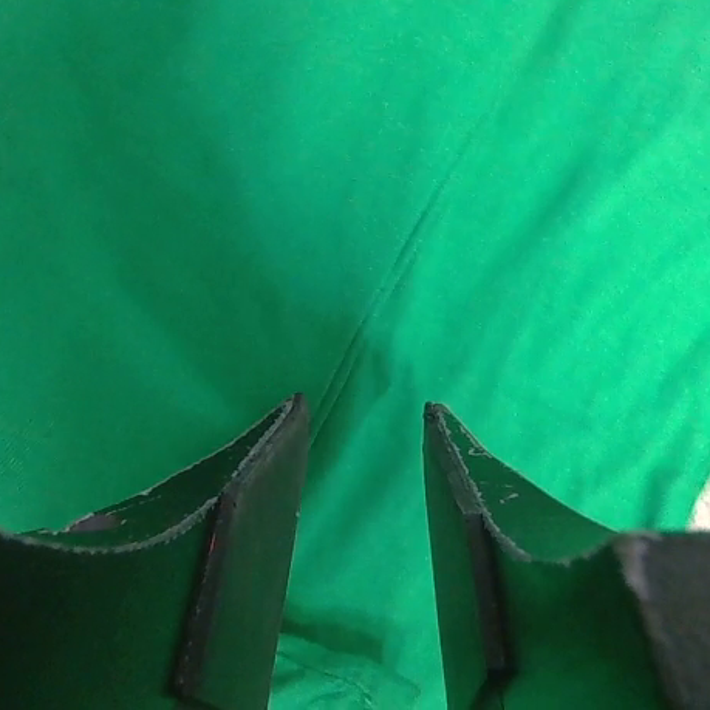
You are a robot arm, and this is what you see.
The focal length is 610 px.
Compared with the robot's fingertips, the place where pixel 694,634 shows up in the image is lower.
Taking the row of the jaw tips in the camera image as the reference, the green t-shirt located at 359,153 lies above it.
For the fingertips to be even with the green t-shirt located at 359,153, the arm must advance 0.045 metres.
